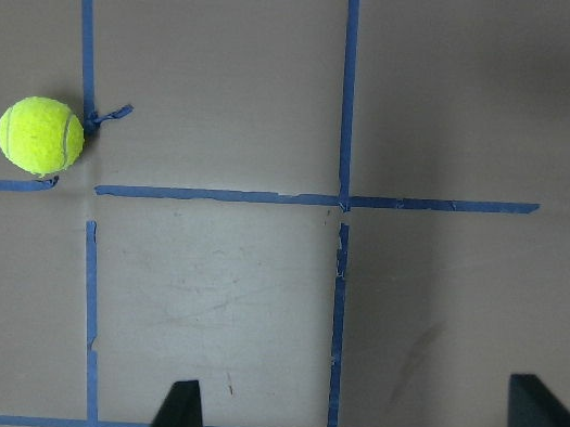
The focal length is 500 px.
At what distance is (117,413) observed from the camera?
20.33 inches

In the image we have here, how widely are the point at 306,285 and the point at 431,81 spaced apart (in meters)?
0.225

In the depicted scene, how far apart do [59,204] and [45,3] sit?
0.183 metres

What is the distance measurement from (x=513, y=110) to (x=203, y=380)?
396 millimetres

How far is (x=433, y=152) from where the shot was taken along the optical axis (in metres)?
0.462

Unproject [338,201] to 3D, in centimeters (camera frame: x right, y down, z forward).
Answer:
(5.0, -1.2, 47.3)

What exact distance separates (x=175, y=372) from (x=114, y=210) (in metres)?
0.170

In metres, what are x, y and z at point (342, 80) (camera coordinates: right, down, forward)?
(0.053, -0.122, 0.457)

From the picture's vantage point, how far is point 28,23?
0.465m

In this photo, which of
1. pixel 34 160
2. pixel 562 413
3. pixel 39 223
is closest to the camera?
pixel 562 413

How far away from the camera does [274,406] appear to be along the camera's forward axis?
19.92 inches

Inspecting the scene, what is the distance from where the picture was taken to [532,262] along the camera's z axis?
471 mm

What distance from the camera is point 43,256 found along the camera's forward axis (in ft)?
1.629

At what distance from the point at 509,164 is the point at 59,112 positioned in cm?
40.3

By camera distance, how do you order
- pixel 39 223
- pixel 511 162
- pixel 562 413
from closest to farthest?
pixel 562 413 → pixel 511 162 → pixel 39 223

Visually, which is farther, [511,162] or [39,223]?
[39,223]

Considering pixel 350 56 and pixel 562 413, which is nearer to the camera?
pixel 562 413

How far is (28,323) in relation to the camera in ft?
1.665

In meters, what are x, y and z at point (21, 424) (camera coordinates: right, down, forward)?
(-0.266, 0.213, 0.524)

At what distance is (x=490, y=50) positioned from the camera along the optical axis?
1.462ft

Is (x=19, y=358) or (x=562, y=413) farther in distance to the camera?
(x=19, y=358)

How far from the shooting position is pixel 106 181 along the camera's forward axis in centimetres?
48.3

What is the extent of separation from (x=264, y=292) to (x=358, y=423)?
0.165 meters
